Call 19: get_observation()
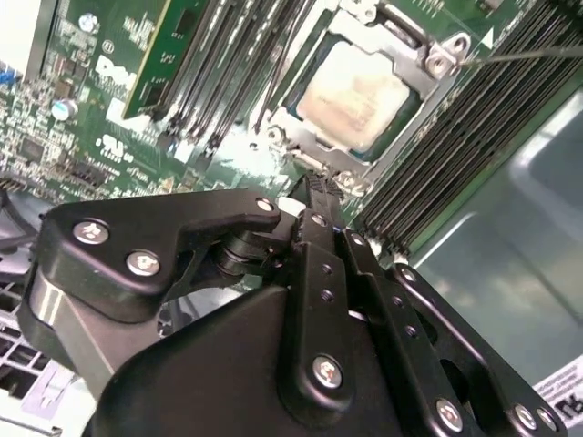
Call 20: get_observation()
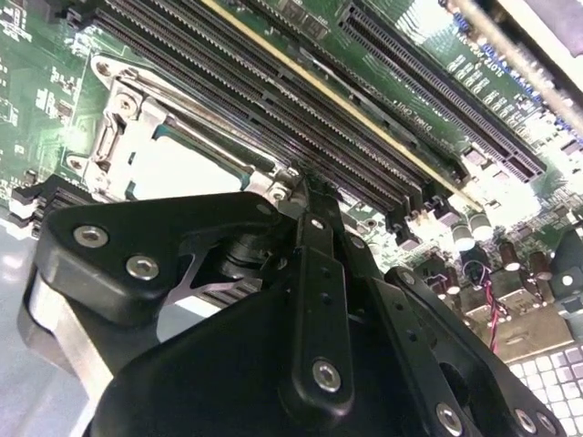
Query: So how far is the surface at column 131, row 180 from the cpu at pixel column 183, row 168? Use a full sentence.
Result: The vector from the surface at column 131, row 180 to the cpu at pixel column 183, row 168 has a length of 2.9 centimeters.
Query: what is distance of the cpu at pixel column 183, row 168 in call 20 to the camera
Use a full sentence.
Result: In camera coordinates, the cpu at pixel column 183, row 168 in call 20 has a depth of 15.0 centimeters.
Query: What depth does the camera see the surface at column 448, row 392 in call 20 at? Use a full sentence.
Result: By my estimate, the surface at column 448, row 392 in call 20 is 7.0 centimeters from the camera.
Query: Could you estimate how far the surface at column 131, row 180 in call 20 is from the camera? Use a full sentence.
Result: The photo places the surface at column 131, row 180 in call 20 at a depth of 16.1 centimeters.
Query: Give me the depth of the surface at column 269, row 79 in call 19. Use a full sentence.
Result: Relative to the camera, the surface at column 269, row 79 in call 19 sits at a depth of 17.2 centimeters.
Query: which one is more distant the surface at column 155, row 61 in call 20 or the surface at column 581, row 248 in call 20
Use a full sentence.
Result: Depth comparison of the surface at column 155, row 61 in call 20 and the surface at column 581, row 248 in call 20: the farther is the surface at column 581, row 248 in call 20.
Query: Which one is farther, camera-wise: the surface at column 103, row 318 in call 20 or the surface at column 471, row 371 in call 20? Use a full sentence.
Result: For the surface at column 103, row 318 in call 20 versus the surface at column 471, row 371 in call 20, the deeper object is the surface at column 471, row 371 in call 20.
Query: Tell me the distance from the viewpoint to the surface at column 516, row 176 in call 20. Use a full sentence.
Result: The camera depth at the surface at column 516, row 176 in call 20 is 13.9 centimeters.
